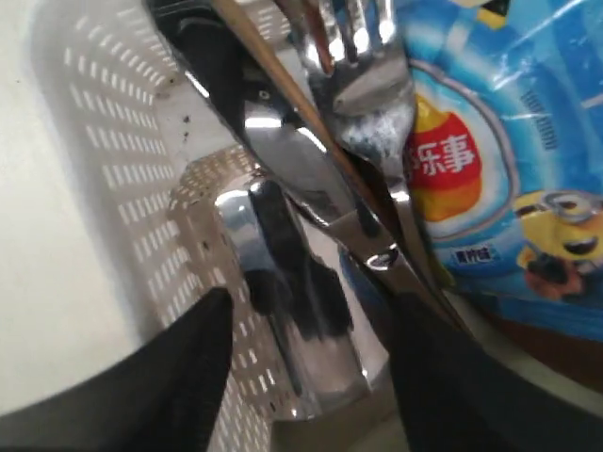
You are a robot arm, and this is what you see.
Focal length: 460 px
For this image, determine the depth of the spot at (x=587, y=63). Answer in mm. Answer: Depth: 98mm.
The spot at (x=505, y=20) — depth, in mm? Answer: About 107mm from the camera.
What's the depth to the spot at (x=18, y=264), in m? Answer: 0.184m or so.
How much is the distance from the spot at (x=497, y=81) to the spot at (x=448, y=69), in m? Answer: Roughly 0.013m.
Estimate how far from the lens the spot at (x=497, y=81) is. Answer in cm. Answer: Roughly 11.1cm.
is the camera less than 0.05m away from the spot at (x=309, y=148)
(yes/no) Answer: No
